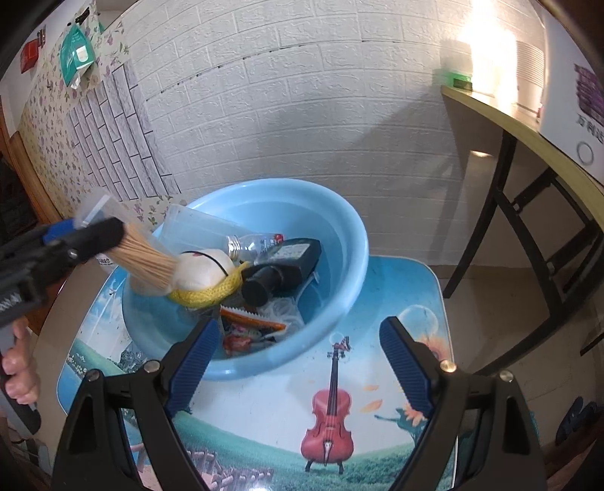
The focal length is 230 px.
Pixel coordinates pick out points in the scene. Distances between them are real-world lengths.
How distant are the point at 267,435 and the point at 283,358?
0.363 ft

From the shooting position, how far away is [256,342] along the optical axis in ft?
0.569

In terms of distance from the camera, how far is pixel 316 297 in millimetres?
264

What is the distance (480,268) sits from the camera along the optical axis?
0.764m

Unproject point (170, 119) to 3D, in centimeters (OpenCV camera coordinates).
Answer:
(-42.1, -44.0, 57.9)

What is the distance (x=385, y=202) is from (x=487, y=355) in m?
0.694

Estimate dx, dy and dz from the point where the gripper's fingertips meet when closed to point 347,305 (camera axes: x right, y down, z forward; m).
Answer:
(0.031, -0.002, 0.022)

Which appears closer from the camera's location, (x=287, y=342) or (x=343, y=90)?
(x=287, y=342)

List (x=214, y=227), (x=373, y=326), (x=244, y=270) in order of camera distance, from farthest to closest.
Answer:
(x=214, y=227)
(x=373, y=326)
(x=244, y=270)

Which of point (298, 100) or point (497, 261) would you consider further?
point (497, 261)

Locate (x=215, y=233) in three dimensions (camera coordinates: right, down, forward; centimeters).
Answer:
(-10.1, -2.5, 26.7)

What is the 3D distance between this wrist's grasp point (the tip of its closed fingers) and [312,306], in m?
0.130

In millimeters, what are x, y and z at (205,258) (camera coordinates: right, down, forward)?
(-92, 4, 217)

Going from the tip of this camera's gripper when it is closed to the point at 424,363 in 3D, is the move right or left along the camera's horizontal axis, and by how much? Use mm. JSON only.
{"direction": "right", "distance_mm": 45}

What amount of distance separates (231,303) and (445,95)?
644 mm

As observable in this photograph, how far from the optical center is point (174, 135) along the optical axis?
62.5 cm

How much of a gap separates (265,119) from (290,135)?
0.277 ft

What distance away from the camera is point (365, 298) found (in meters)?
0.259

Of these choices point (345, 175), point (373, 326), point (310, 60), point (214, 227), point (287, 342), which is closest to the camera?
point (287, 342)

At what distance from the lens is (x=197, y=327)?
9.6cm

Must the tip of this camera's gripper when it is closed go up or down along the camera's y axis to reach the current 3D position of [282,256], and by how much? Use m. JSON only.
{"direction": "up", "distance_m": 0.035}

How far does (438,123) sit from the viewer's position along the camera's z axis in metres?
0.457

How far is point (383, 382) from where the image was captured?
0.616ft

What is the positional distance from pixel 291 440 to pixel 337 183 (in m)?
0.649

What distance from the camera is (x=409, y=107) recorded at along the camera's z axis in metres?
0.451

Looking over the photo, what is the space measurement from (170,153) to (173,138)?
6.7 centimetres
